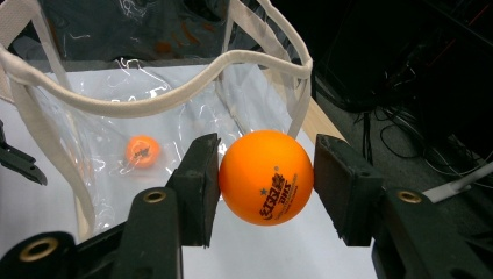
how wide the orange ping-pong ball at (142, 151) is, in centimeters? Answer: 3.9 cm
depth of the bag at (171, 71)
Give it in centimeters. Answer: 46.0 cm
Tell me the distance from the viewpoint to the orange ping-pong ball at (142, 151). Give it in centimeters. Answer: 30.9 cm
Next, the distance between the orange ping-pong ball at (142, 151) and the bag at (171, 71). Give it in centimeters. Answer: 20.5 cm
